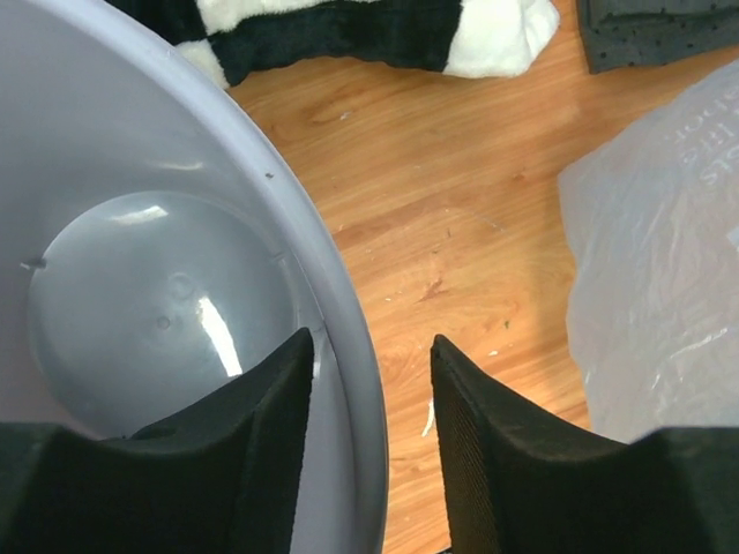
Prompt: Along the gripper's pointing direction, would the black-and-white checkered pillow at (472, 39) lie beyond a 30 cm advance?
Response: nope

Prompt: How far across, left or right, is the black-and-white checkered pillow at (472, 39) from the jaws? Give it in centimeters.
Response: 5.8 right

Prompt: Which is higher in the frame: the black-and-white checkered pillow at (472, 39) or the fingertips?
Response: the black-and-white checkered pillow at (472, 39)

